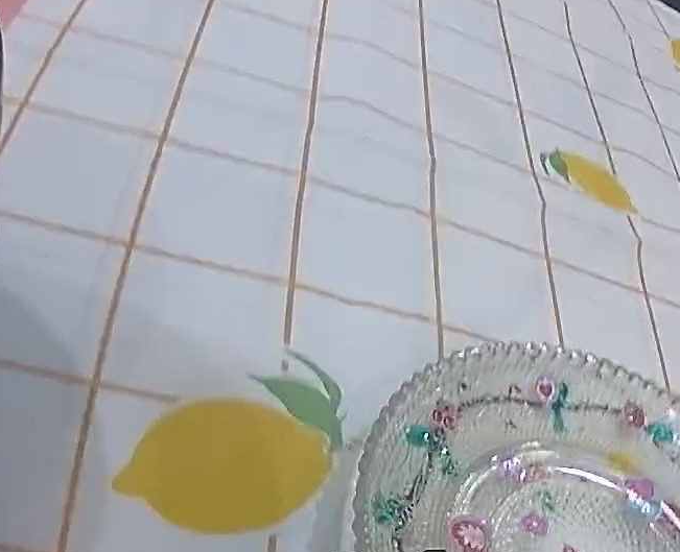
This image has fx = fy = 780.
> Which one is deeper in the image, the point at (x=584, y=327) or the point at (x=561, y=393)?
point at (x=584, y=327)
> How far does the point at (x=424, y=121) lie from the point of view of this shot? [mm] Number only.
306
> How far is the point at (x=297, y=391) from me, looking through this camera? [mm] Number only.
206
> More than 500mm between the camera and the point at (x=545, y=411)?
No
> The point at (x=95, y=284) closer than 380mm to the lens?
Yes
